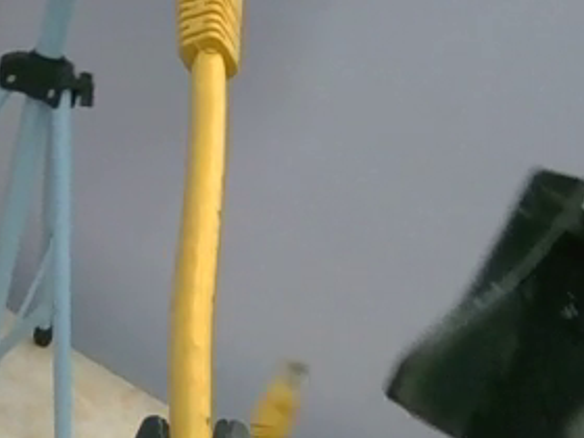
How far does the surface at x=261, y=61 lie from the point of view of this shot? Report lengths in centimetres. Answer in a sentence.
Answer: Looking through the camera, the surface at x=261, y=61 is about 82.6 centimetres away.
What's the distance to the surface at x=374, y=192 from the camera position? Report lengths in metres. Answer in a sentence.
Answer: The surface at x=374, y=192 appears at a camera distance of 0.806 metres.
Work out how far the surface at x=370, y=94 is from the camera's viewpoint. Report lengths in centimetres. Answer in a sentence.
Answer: The estimated depth of the surface at x=370, y=94 from the camera is 79.2 centimetres.
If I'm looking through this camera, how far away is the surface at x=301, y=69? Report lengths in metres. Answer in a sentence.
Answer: The z-distance from the camera to the surface at x=301, y=69 is 0.814 metres.
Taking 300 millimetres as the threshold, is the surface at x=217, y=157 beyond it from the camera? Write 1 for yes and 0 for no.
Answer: 0
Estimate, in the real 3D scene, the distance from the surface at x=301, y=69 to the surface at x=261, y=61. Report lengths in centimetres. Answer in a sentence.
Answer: Measured in 3D, the distance from the surface at x=301, y=69 to the surface at x=261, y=61 is 3.8 centimetres.
